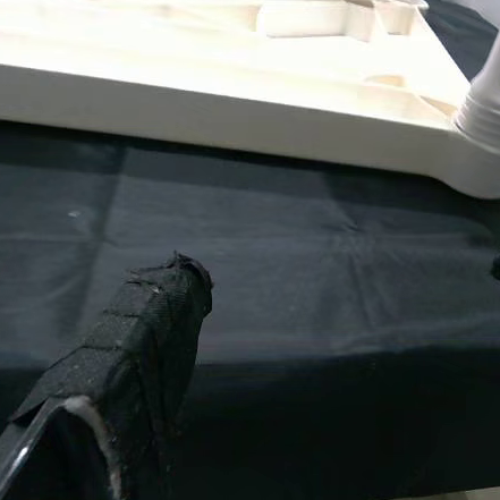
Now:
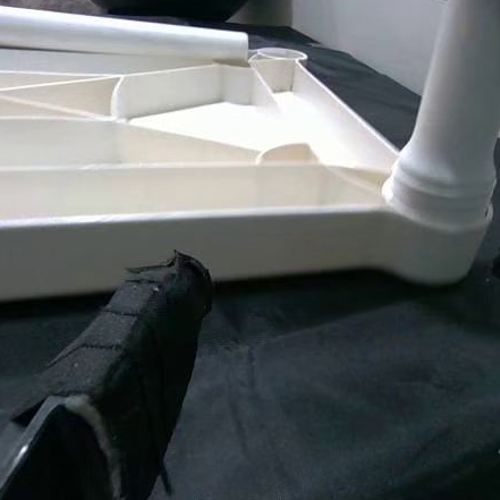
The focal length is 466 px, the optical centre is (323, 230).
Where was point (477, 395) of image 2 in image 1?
out of view
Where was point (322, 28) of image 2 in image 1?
out of view
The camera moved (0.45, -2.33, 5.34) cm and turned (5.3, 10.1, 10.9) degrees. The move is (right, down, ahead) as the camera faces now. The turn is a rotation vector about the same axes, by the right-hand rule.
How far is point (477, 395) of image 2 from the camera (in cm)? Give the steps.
Same point in image 1: out of view, so can't triangulate
Depth: about 17.6 cm
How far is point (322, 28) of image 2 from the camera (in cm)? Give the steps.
Same point in image 1: out of view, so can't triangulate
Depth: about 81.0 cm
